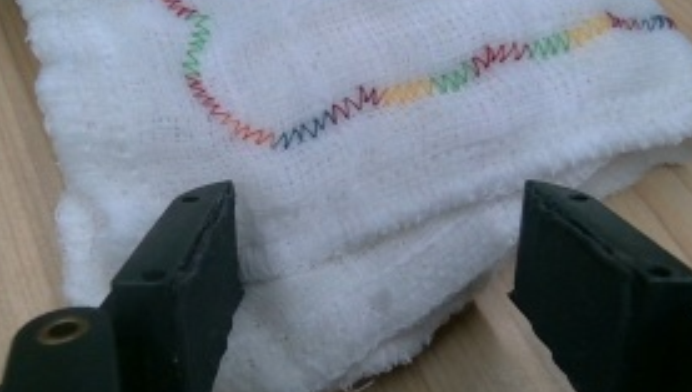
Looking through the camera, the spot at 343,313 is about 10.2 cm away.
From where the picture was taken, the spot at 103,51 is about 10.7 cm away.
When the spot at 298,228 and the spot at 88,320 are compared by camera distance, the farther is the spot at 298,228.
